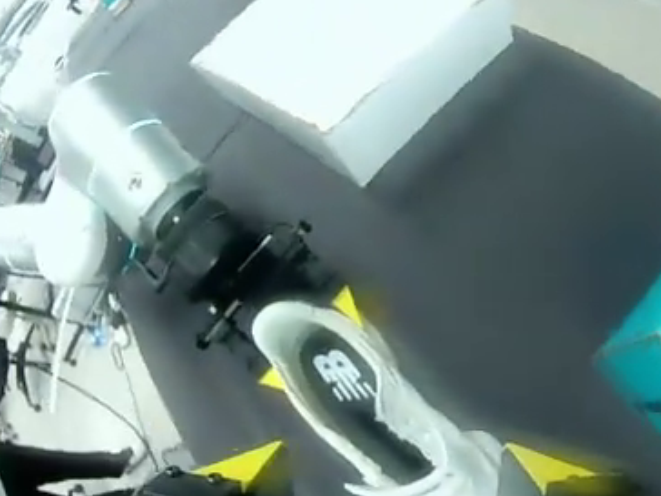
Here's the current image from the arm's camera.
Prompt: Please give distance of the sneaker at pixel column 378, row 435 from the surface at column 349, row 95.
a: 25.4 inches b: 12.3 inches
Response: b

Prompt: Give the depth of the sneaker at pixel column 378, row 435 relative to the camera.
a: 11.7 inches b: 7.0 inches c: 19.5 inches d: 32.6 inches
Response: a

Prompt: Compute the depth of the surface at column 349, row 95 in camera coordinates.
a: 19.6 inches b: 13.8 inches
Response: b

